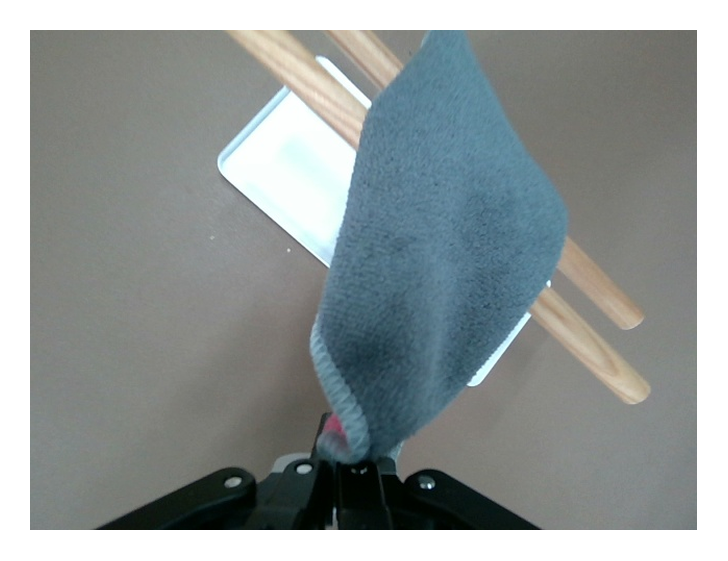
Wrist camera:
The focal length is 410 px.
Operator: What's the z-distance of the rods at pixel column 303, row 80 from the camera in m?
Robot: 0.144 m
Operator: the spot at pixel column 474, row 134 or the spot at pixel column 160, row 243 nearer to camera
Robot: The spot at pixel column 474, row 134
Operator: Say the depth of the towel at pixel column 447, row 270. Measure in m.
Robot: 0.137 m
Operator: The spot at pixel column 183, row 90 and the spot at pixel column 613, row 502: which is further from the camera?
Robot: The spot at pixel column 613, row 502
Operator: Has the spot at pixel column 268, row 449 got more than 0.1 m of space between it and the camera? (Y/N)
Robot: Y
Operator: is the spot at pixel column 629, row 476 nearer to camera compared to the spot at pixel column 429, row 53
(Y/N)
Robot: N
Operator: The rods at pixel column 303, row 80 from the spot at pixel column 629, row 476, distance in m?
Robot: 0.391 m
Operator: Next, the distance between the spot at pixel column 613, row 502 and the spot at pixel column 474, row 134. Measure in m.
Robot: 0.346 m
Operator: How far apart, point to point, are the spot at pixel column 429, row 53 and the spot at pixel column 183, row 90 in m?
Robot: 0.184 m
